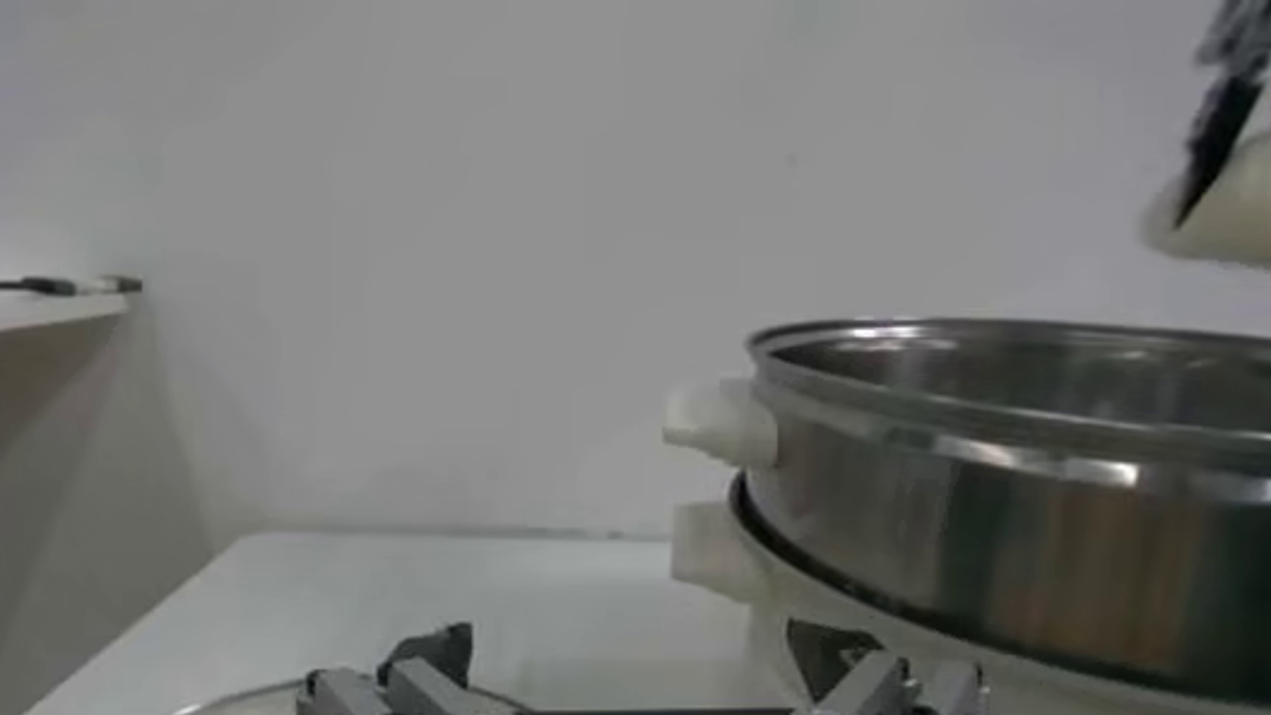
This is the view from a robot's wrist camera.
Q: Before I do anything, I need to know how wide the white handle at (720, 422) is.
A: Around 4.5 centimeters, I'd say.
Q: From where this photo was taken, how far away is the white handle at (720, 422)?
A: The depth is 32.1 centimeters.
